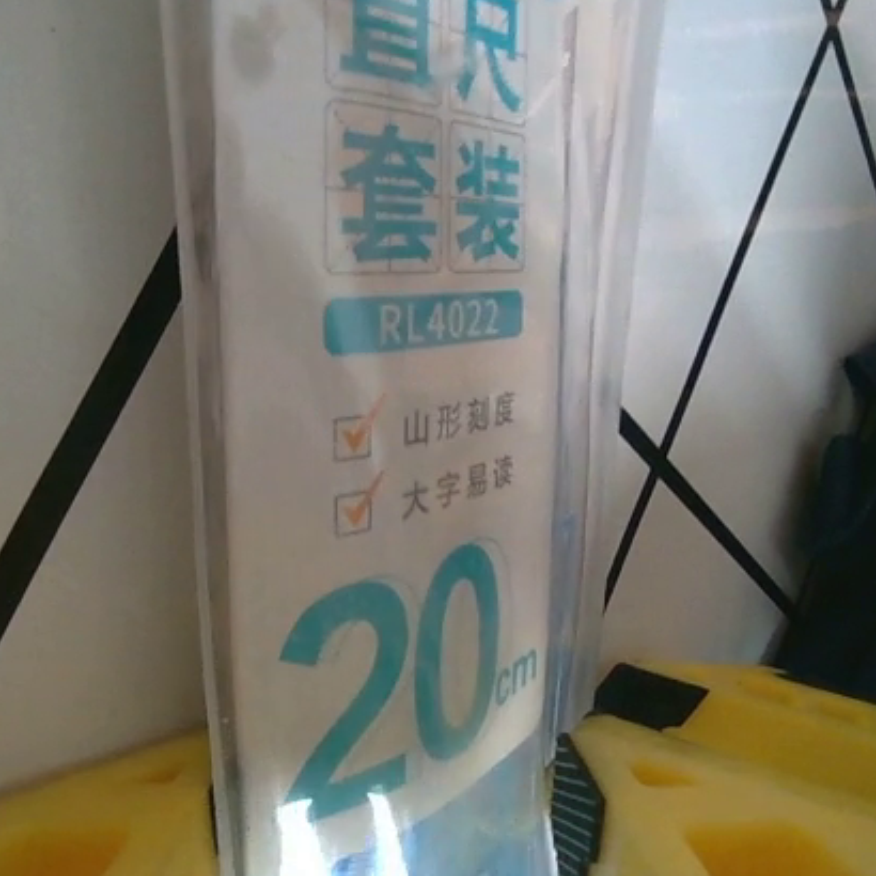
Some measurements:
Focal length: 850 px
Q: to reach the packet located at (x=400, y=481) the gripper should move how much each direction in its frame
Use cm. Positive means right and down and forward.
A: -0.1, -3.3, 0.6
